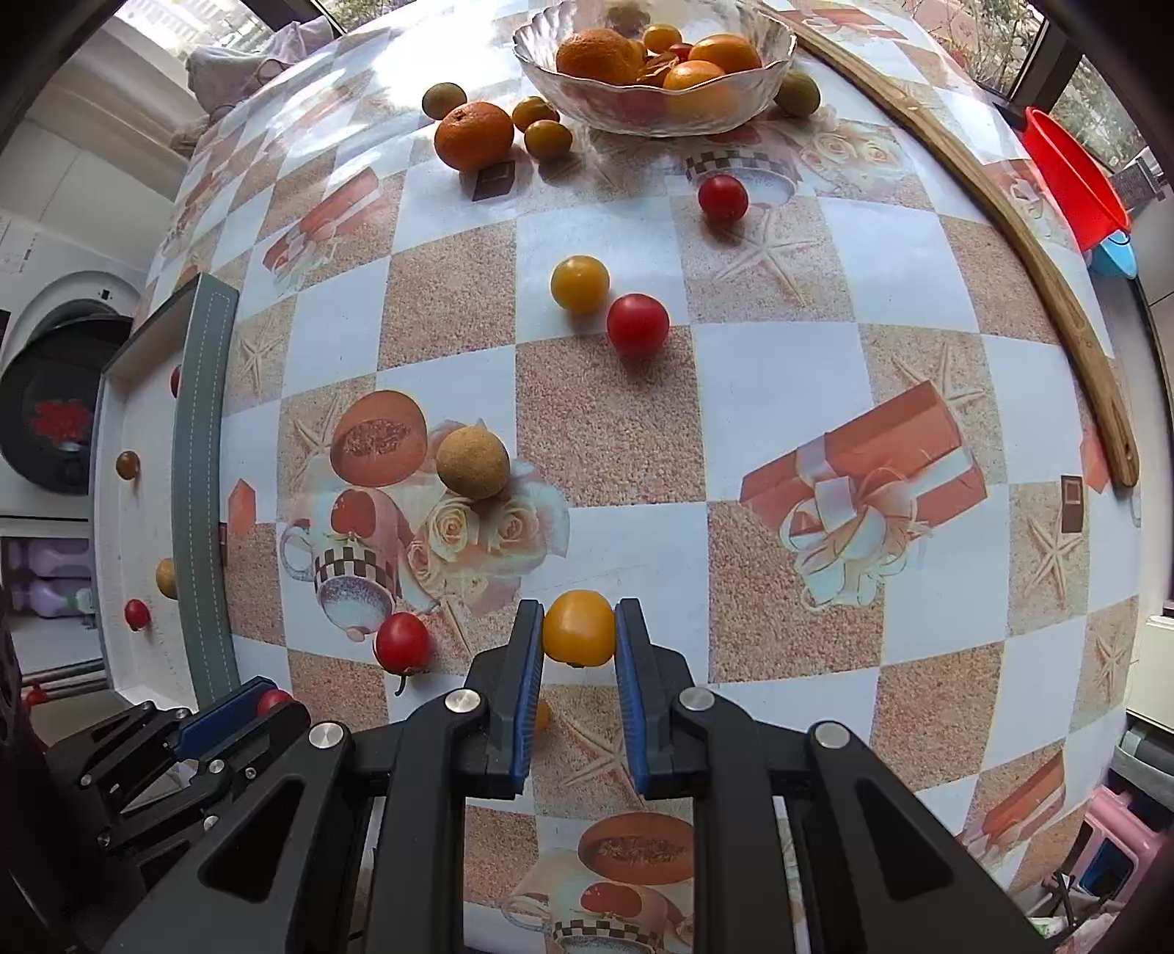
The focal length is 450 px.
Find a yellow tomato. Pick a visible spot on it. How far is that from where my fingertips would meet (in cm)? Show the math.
Where the fingertips would meet: pixel (579, 625), depth: about 12.9 cm
Yellow tomato: pixel (578, 628), depth: about 11.2 cm
Ahead = object depth - fingertip depth = 11.2 - 12.9 = -1.7 cm
Right of the fingertips: about 0.0 cm
Down from the fingertips: about -0.4 cm
Straight-line distance = sqrt(ahead^2 + right^2 + down^2) = sqrt((-1.7)^2 + 0.0^2 + (-0.4)^2) = 1.7 cm
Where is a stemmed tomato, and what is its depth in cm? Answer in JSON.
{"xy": [402, 641], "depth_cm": 15.1}
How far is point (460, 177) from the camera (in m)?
0.178
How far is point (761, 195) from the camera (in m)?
0.146
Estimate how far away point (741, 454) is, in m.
0.145
